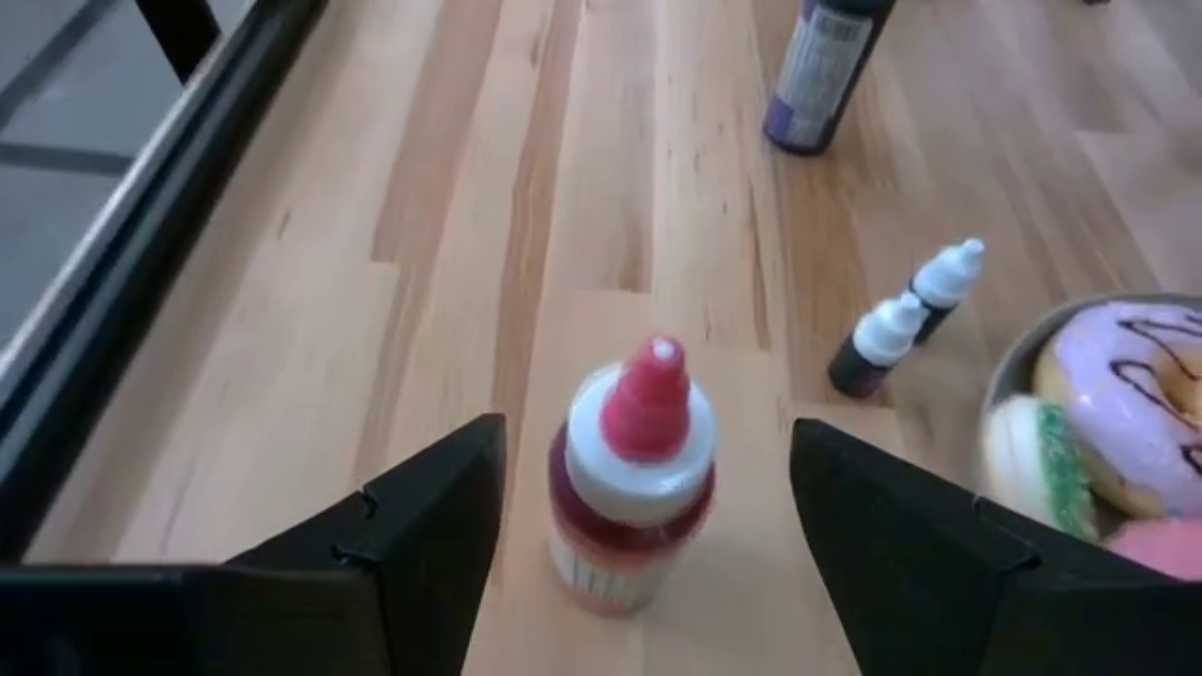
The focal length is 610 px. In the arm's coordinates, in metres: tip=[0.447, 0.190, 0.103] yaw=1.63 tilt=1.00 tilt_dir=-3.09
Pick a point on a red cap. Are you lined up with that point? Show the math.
Red cap: pixel (645, 412)
Spot straight below the gripper: (662, 449)
Offset right in the image ≈ -0.004 m
Offset up in the image ≈ -0.002 m
Image right, in the arm's axes = (cos(yaw), sin(yaw)) = (cos(1.63), sin(1.63)) = (-0.059, 0.998)
Image up, in the arm's axes = (-sin(yaw), cos(yaw)) = (-0.998, -0.059)
Move = offset right · image right + offset up · image up = -0.004 · (-0.059, 0.998) + (-0.002) · (-0.998, -0.059) = (0.002, -0.004) m
New position = tip + move = (0.447, 0.190) + (0.002, -0.004) = (0.449, 0.186) m
Distance to move = √(0.002² + (-0.004)²) = 0.004 m
Lined up (within 0.02 m)? 0.004 < 0.02, so yes
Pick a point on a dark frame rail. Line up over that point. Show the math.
Dark frame rail: pixel (72, 348)
Spot straight below the gripper: (662, 449)
Offset right in the image ≈ -0.186 m
Offset up in the image ≈ 0.067 m
Image right, in the arm's axes = (cos(yaw), sin(yaw)) = (cos(1.63), sin(1.63)) = (-0.059, 0.998)
Image up, in the arm's axes = (-sin(yaw), cos(yaw)) = (-0.998, -0.059)
Move = offset right · image right + offset up · image up = -0.186 · (-0.059, 0.998) + 0.067 · (-0.998, -0.059) = (-0.056, -0.190) m
New position = tip + move = (0.447, 0.190) + (-0.056, -0.190) = (0.391, 0.000) m
Distance to move = √((-0.056)² + (-0.190)²) = 0.198 m
Lined up before moving (within 0.02 m)? 0.198 ≥ 0.02, so no
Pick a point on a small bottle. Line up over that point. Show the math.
Small bottle: pixel (878, 344)
Spot straight below the gripper: (662, 449)
Offset right in the image ≈ 0.078 m
Offset up in the image ≈ 0.068 m
Image right, in the arm's axes = (cos(yaw), sin(yaw)) = (cos(1.63), sin(1.63)) = (-0.059, 0.998)
Image up, in the arm's axes = (-sin(yaw), cos(yaw)) = (-0.998, -0.059)
Move = offset right · image right + offset up · image up = 0.078 · (-0.059, 0.998) + 0.068 · (-0.998, -0.059) = (-0.072, 0.074) m
New position = tip + move = (0.447, 0.190) + (-0.072, 0.074) = (0.375, 0.264) m
Distance to move = √((-0.072)² + 0.074²) = 0.103 m
Lined up before moving (within 0.02 m)? 0.103 ≥ 0.02, so no
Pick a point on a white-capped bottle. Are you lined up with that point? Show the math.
White-capped bottle: pixel (945, 278)
Spot straight below the gripper: (662, 449)
Offset right in the image ≈ 0.107 m
Offset up in the image ≈ 0.093 m
Image right, in the arm's axes = (cos(yaw), sin(yaw)) = (cos(1.63), sin(1.63)) = (-0.059, 0.998)
Image up, in the arm's axes = (-sin(yaw), cos(yaw)) = (-0.998, -0.059)
Move = offset right · image right + offset up · image up = 0.107 · (-0.059, 0.998) + 0.093 · (-0.998, -0.059) = (-0.099, 0.101) m
New position = tip + move = (0.447, 0.190) + (-0.099, 0.101) = (0.348, 0.291) m
Distance to move = √((-0.099)² + 0.101²) = 0.141 m
Lined up (within 0.02 m)? 0.141 ≥ 0.02, so no
